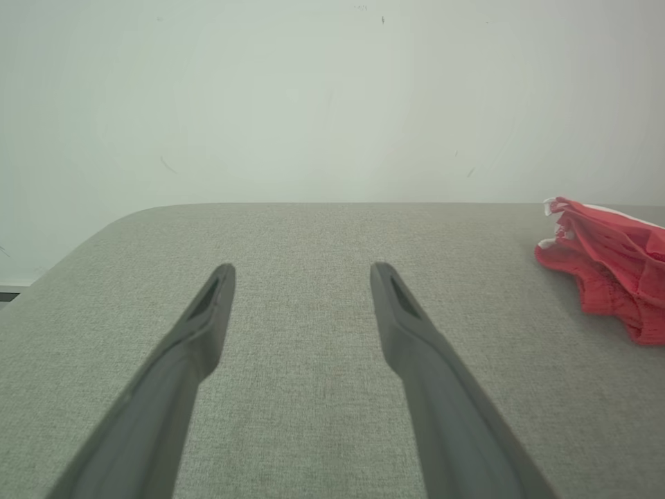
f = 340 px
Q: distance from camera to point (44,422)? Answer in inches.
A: Approx. 7.5 inches
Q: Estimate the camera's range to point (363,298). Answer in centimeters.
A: Approx. 29.5 centimeters
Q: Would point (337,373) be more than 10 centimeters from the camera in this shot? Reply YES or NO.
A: YES
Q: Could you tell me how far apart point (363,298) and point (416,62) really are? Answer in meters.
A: Approx. 0.481 meters
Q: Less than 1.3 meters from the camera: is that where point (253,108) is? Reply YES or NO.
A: YES
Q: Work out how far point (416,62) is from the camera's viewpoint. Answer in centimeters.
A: Approx. 59.3 centimeters
